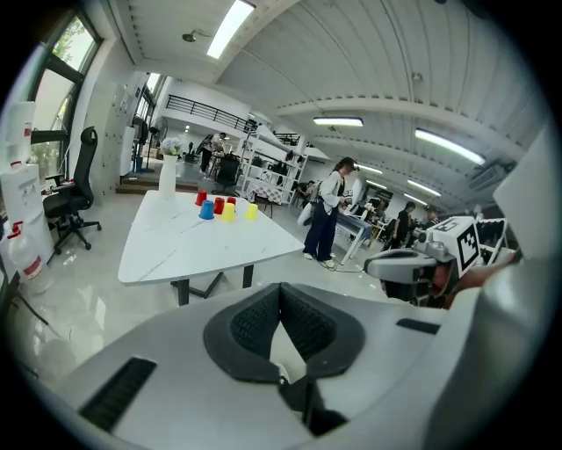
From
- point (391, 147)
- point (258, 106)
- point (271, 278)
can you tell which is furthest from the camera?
point (258, 106)

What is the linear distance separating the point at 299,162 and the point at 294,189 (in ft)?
3.513

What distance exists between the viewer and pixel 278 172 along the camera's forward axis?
393.7cm

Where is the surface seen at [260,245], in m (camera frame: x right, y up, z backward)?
(-0.078, -0.099, -0.534)

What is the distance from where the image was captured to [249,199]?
2.745 meters

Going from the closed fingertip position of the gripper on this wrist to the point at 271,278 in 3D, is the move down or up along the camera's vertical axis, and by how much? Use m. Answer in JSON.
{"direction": "down", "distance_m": 0.568}

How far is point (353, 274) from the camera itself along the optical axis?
1967 mm

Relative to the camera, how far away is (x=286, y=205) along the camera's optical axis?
4.949 meters

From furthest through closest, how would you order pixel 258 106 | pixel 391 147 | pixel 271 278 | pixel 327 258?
1. pixel 258 106
2. pixel 391 147
3. pixel 327 258
4. pixel 271 278

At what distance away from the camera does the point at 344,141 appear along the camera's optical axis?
12.675 feet

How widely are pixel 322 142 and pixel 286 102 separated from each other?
7.433 ft

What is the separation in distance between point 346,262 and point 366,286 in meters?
0.606

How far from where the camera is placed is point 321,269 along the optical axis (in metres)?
1.844

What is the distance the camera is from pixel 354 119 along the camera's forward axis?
6.421 feet

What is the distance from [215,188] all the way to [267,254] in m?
3.806

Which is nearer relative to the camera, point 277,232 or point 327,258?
point 277,232

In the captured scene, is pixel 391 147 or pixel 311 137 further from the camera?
pixel 311 137

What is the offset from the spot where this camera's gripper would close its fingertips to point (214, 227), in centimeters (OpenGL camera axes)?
(-28.9, 2.9, -43.2)

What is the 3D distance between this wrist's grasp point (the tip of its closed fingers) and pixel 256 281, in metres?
1.301

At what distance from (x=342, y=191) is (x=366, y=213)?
98.6cm

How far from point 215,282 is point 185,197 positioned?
77.8 cm

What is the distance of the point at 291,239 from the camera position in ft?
2.226

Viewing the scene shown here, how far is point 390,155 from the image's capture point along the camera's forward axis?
10.641 ft

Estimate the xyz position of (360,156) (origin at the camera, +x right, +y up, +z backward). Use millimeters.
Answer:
(3305, 2635, -4582)

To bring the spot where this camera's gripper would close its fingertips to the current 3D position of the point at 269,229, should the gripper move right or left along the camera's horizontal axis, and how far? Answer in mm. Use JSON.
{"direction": "left", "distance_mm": 62}

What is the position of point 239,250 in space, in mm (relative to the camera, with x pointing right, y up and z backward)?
(-144, -103, -460)

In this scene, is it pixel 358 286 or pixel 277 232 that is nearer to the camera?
pixel 277 232
